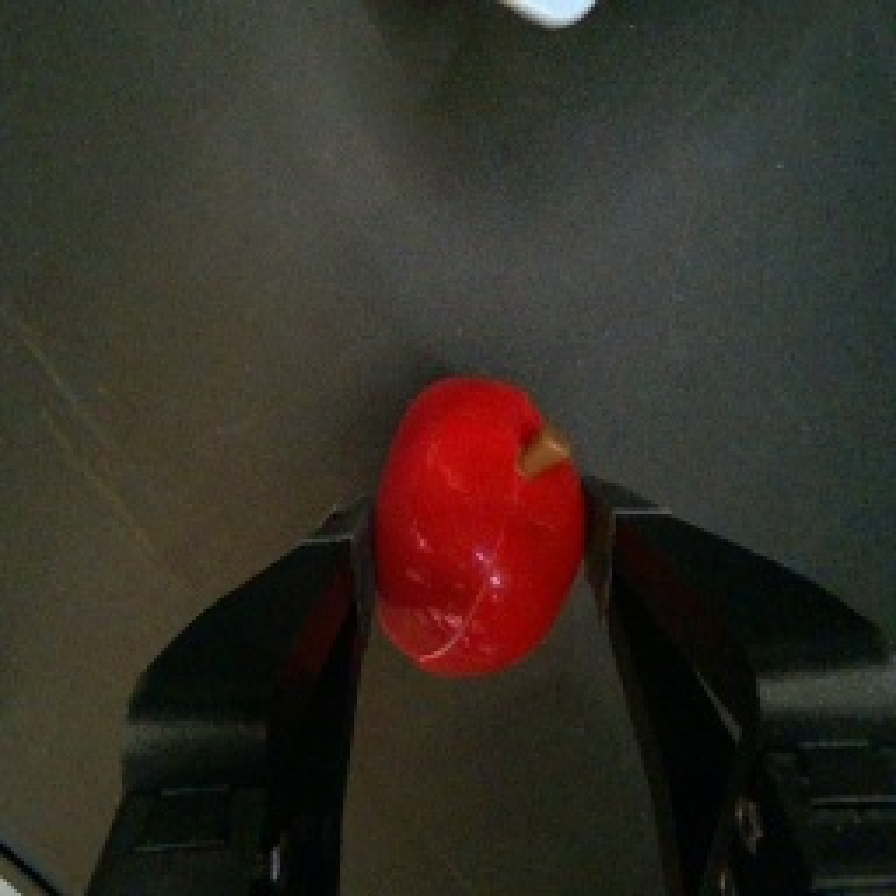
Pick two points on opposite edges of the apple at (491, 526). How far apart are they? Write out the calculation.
Real size ~ 4.9 cm
Edges: (376, 526), (586, 526)
Size in pixels = 586 - 376 = 210 px
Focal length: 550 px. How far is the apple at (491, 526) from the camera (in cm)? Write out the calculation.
Depth = focal length * real size / size in pixels = 550 * 4.9 / 210 = 12.8 cm
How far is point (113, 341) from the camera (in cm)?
17.0
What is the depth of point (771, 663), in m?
0.072
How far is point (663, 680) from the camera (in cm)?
11.2
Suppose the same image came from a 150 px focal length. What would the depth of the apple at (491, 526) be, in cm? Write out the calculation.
Depth = focal length * real size / size in pixels = 150 * 4.9 / 210 = 3.5 cm
